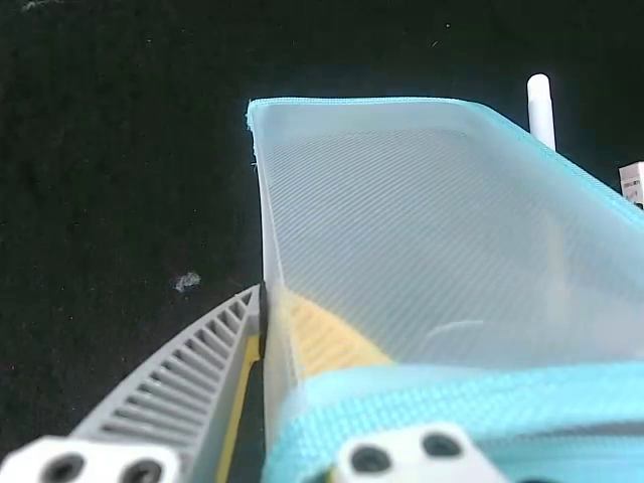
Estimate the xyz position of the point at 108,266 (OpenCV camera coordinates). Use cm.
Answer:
(-10.5, 1.6, 23.9)

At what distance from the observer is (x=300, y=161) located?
0.229 meters

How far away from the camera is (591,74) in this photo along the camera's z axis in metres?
0.245

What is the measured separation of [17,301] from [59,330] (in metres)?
0.027

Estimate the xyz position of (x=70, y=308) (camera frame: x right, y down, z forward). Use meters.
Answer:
(-0.124, 0.038, 0.237)

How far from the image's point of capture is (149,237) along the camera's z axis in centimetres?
23.9

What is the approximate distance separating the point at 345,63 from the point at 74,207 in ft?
0.526

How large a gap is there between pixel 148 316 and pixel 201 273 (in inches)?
1.38

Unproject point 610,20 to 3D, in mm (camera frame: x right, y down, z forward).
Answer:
(160, -114, 243)

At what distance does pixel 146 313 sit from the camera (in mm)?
237

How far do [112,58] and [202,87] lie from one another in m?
0.050

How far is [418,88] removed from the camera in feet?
0.808

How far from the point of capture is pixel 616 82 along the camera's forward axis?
9.72 inches

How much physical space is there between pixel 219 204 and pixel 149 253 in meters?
0.044

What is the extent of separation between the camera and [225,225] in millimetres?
240

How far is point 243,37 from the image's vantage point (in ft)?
0.796

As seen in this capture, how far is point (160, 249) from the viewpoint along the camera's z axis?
0.239 m

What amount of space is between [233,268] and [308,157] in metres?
0.069
